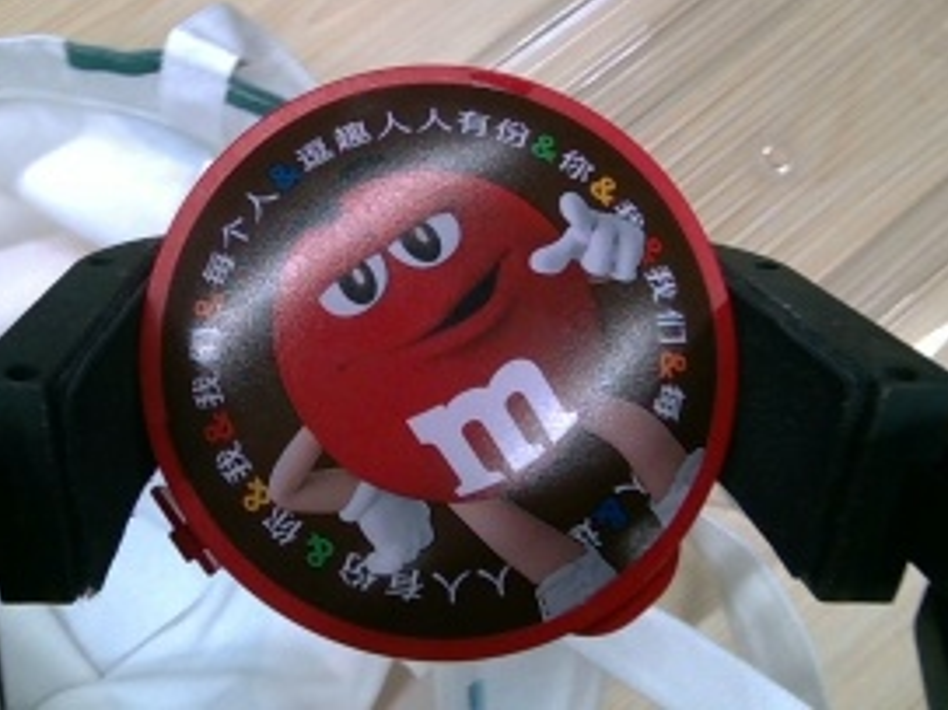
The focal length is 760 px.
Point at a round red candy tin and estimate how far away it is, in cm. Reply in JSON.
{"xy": [439, 334], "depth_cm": 8.1}
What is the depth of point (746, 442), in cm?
8.5
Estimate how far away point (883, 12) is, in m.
0.32
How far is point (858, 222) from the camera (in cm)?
30.5
